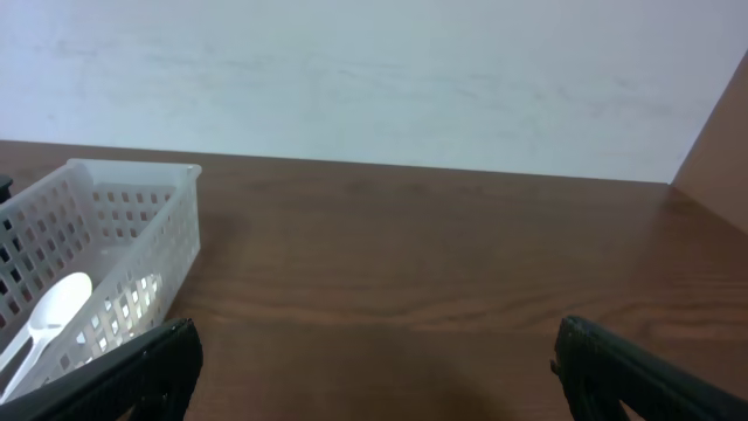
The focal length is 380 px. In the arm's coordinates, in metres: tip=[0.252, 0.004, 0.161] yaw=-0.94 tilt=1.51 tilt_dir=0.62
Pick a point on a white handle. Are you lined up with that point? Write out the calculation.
White handle: at (21, 337)
Going straight down, the gripper lands: below the image
Offset right in the image ~ -0.241 m
Offset up in the image ~ 0.126 m
Image right, in the arm's axes = (cos(yaw), sin(yaw)) = (cos(-0.94), sin(-0.94)) = (0.590, -0.808)
Image up, in the arm's axes = (-sin(yaw), cos(yaw)) = (0.808, 0.590)
Move = offset right * image right + offset up * image up = -0.241 * (0.590, -0.808) + 0.126 * (0.808, 0.590) = (-0.040, 0.269) m
Goal = tip + move = (0.252, 0.004) + (-0.040, 0.269) = (0.212, 0.273) m
Distance to move = sqrt((-0.040)**2 + 0.269**2) = 0.272 m
Lined up (within 0.02 m)? 0.272 >= 0.02, so no
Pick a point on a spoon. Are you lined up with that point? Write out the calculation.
Spoon: at (63, 299)
Going straight down, the gripper lands: below the image
Offset right in the image ~ -0.236 m
Offset up in the image ~ 0.160 m
Image right, in the arm's axes = (cos(yaw), sin(yaw)) = (cos(-0.94), sin(-0.94)) = (0.590, -0.808)
Image up, in the arm's axes = (-sin(yaw), cos(yaw)) = (0.808, 0.590)
Move = offset right * image right + offset up * image up = -0.236 * (0.590, -0.808) + 0.160 * (0.808, 0.590) = (-0.010, 0.285) m
Goal = tip + move = (0.252, 0.004) + (-0.010, 0.285) = (0.242, 0.289) m
Distance to move = sqrt((-0.010)**2 + 0.285**2) = 0.285 m
Lined up (within 0.02 m)? 0.285 >= 0.02, so no
